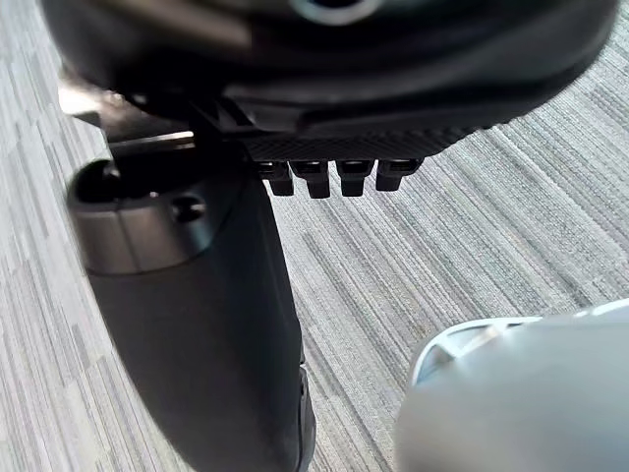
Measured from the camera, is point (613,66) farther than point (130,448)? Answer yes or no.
no
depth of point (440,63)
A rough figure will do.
4cm
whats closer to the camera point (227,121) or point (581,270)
point (227,121)
